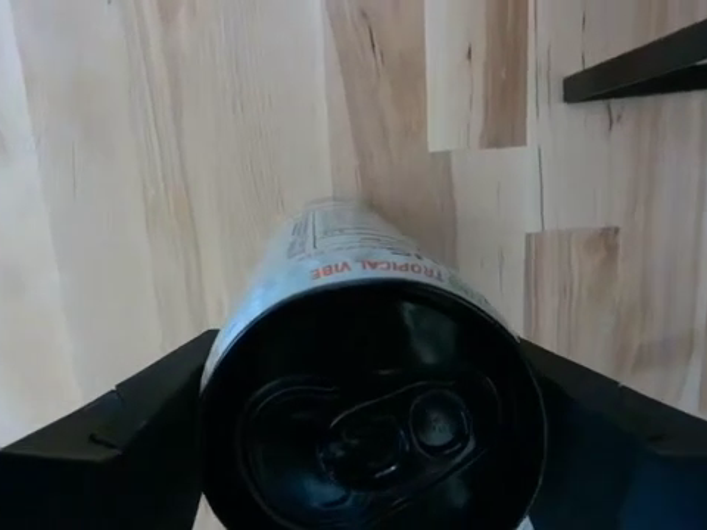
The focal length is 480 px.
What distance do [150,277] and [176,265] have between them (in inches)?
0.54

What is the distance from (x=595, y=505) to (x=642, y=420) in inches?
0.56

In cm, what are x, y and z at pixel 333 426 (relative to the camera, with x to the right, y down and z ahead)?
(-0.3, 2.6, 7.5)

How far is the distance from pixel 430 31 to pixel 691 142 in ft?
0.420

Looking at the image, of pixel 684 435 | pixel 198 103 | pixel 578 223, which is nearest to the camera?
pixel 684 435

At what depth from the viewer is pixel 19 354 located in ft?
0.735

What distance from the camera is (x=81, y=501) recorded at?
0.047m

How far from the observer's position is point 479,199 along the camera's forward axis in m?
0.226

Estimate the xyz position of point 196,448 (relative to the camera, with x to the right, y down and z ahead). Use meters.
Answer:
(-0.025, 0.030, 0.075)

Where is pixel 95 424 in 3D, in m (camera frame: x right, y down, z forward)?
(-0.035, 0.021, 0.060)

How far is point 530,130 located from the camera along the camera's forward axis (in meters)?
0.221

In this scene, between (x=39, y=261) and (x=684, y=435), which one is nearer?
(x=684, y=435)

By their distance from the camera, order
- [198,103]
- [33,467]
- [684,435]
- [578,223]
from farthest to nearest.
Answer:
[578,223]
[198,103]
[684,435]
[33,467]

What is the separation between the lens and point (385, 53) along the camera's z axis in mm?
210

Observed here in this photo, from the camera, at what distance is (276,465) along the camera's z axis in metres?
0.075

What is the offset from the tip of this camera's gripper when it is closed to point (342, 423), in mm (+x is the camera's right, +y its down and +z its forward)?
(-2, 5, -34)

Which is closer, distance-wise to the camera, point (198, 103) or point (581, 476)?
point (581, 476)

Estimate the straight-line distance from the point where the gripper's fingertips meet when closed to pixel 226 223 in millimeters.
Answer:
131

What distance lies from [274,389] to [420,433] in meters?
0.024

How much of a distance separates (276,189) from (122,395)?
0.520 feet

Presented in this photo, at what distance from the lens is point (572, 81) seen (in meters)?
0.216

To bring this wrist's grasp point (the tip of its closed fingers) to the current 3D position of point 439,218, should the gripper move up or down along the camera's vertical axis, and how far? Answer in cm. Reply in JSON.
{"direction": "up", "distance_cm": 4.1}

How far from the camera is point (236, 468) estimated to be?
0.075 metres

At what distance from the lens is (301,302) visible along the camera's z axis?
74 millimetres

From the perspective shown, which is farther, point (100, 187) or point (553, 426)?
point (100, 187)

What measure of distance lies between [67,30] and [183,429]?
20.4 centimetres

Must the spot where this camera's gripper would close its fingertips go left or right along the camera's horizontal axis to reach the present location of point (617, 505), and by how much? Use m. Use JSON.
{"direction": "right", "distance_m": 0.035}
